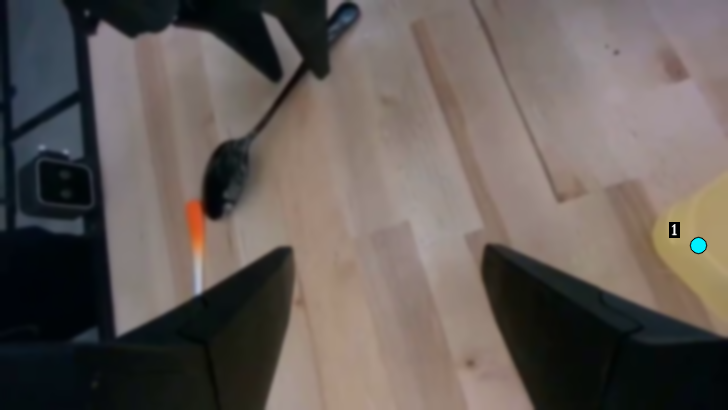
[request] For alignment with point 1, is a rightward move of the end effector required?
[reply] yes
